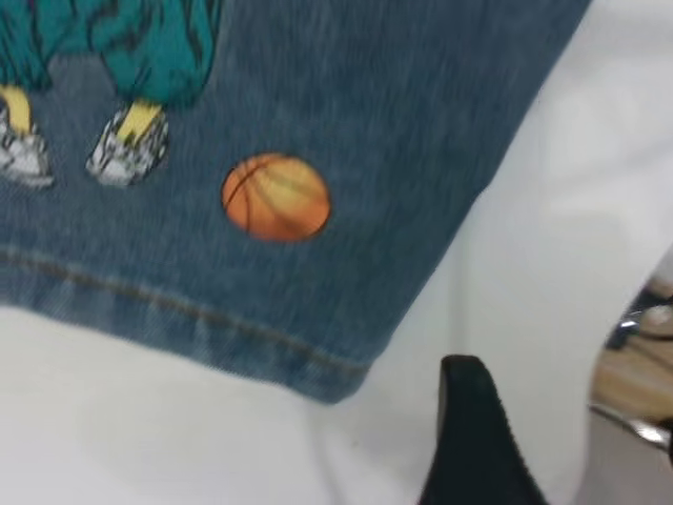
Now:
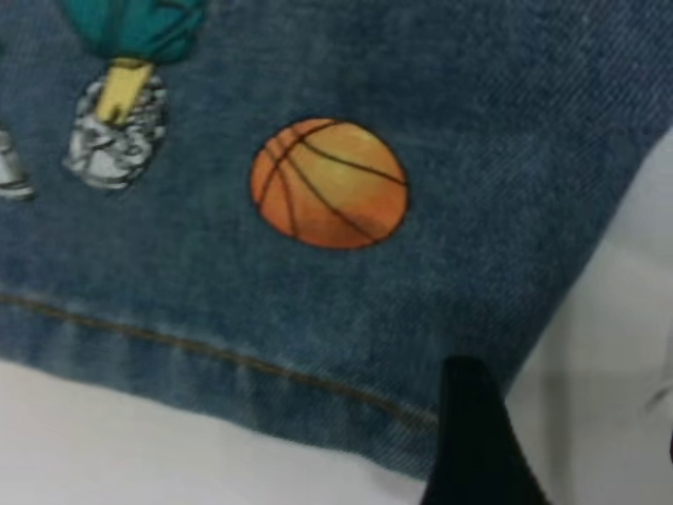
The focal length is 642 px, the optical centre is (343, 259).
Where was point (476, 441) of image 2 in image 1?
on the gripper
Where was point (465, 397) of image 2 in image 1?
on the gripper
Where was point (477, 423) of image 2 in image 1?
on the gripper
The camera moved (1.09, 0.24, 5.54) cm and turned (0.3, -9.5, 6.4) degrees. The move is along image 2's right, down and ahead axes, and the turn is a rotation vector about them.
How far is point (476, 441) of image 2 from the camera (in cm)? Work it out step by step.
In image 1: it moves with the camera, so can't triangulate
Estimated depth ≈ 9.4 cm
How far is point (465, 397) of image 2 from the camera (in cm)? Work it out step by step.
In image 1: it moves with the camera, so can't triangulate
Estimated depth ≈ 10.7 cm
